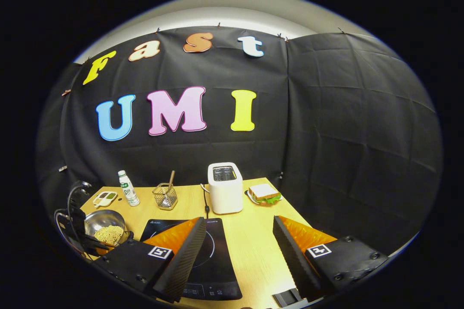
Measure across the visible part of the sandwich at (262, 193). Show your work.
Real size ≈ 12.9 cm
Endpoints: (250, 194), (280, 193)
Apparent size = √((280 - 250)² + (194 - 193)²) = 30 px
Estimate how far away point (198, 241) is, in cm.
10.4
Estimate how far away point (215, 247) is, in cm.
28.8
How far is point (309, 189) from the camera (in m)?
0.884
